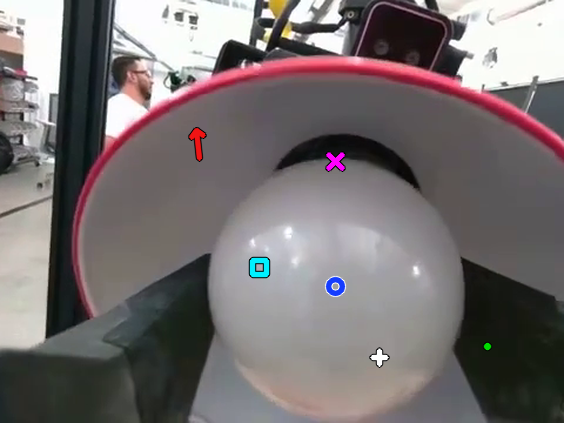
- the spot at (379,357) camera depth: 69 millimeters.
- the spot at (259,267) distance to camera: 71 millimeters.
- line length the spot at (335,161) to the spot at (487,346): 52 millimeters.
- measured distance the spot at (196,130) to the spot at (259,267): 31 millimeters.
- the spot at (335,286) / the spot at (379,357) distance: 15 millimeters.
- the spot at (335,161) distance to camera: 85 millimeters.
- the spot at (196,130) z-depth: 80 millimeters.
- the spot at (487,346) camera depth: 82 millimeters.
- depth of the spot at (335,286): 68 millimeters.
